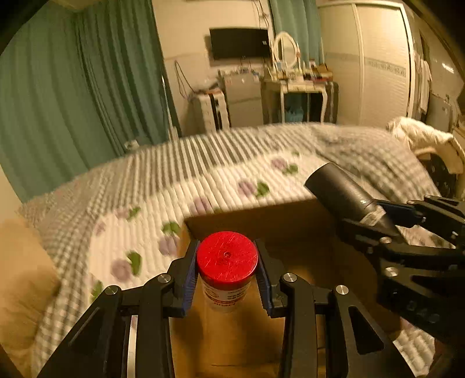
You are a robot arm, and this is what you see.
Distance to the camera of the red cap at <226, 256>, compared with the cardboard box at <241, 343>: closer.
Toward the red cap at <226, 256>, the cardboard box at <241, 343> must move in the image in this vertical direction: up.
